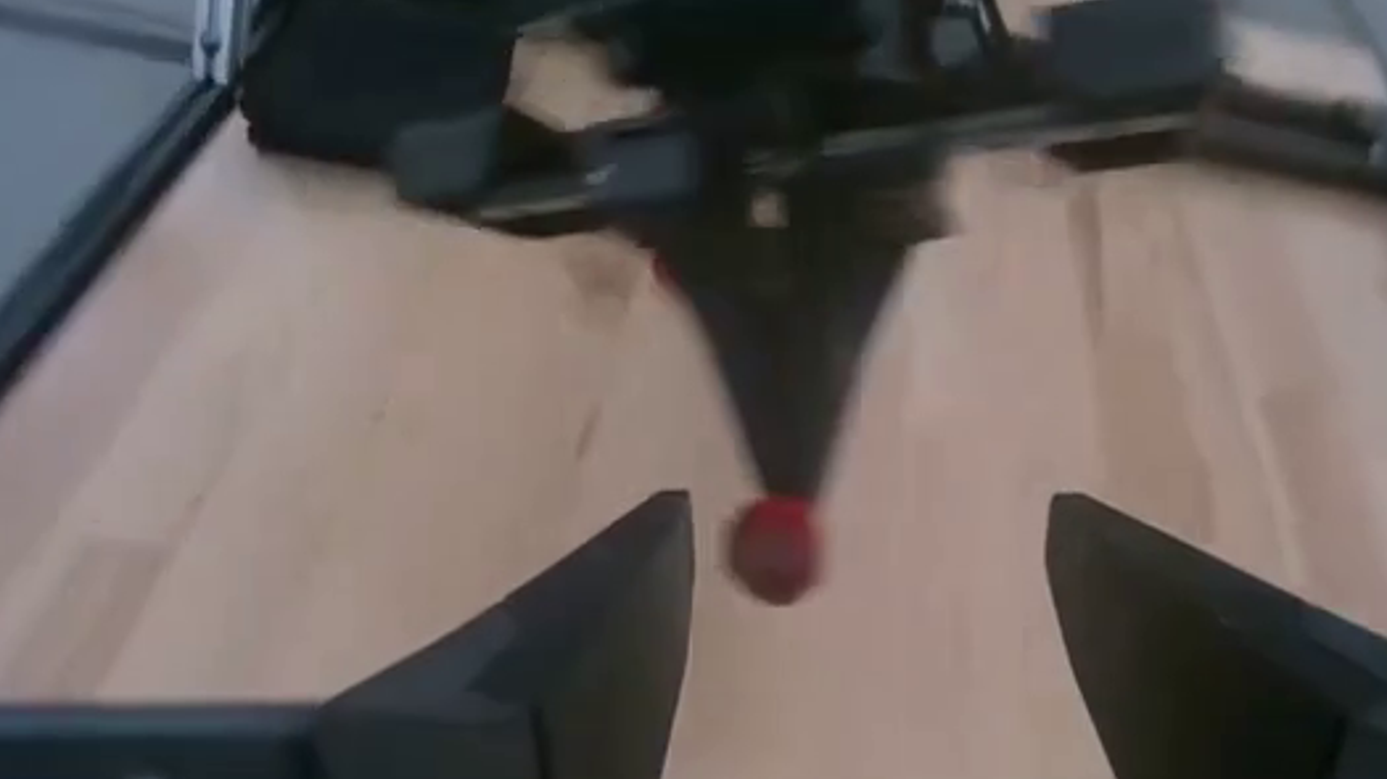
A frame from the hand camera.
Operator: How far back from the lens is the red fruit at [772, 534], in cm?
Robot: About 16.8 centimetres
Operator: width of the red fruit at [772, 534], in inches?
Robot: About 0.7 inches
